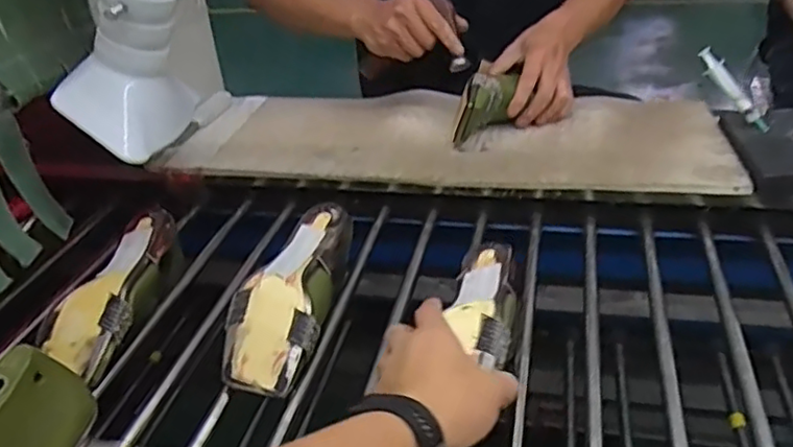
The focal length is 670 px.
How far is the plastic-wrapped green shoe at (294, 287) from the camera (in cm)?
66.8
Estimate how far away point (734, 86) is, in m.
0.791
